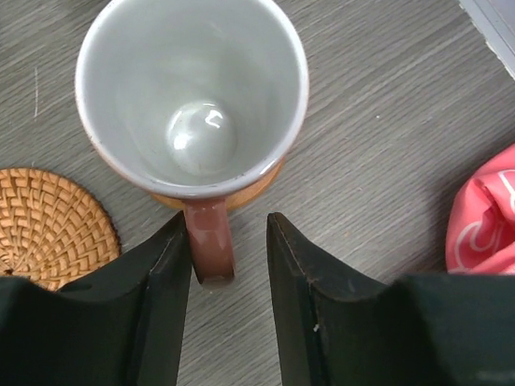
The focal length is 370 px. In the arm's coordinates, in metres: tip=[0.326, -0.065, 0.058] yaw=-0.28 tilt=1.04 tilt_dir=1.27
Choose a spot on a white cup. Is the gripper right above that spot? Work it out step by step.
White cup: at (193, 72)
Where the gripper would land: (229, 219)
Offset right in the picture ≈ -0.014 m
Offset up in the picture ≈ 0.057 m
Picture right, in the arm's axes = (cos(yaw), sin(yaw)) = (cos(-0.28), sin(-0.28)) = (0.961, -0.276)
Picture up, in the arm's axes = (-sin(yaw), cos(yaw)) = (0.276, 0.961)
Move = offset right × picture right + offset up × picture up = -0.014 × (0.961, -0.276) + 0.057 × (0.276, 0.961) = (0.002, 0.059) m
Target = tip + move = (0.326, -0.065) + (0.002, 0.059) = (0.328, -0.006) m
Distance to move = √(0.002² + 0.059²) = 0.059 m
Lined up (within 0.02 m)? 0.059 ≥ 0.02, so no
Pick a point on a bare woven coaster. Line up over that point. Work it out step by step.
Bare woven coaster: at (17, 221)
Where the gripper would land: (229, 219)
Offset right in the picture ≈ -0.106 m
Offset up in the picture ≈ 0.001 m
Picture right, in the arm's axes = (cos(yaw), sin(yaw)) = (cos(-0.28), sin(-0.28)) = (0.961, -0.276)
Picture up, in the arm's axes = (-sin(yaw), cos(yaw)) = (0.276, 0.961)
Move = offset right × picture right + offset up × picture up = -0.106 × (0.961, -0.276) + 0.001 × (0.276, 0.961) = (-0.102, 0.030) m
Target = tip + move = (0.326, -0.065) + (-0.102, 0.030) = (0.224, -0.035) m
Distance to move = √((-0.102)² + 0.030²) = 0.106 m
Lined up before moving (within 0.02 m)? 0.106 ≥ 0.02, so no
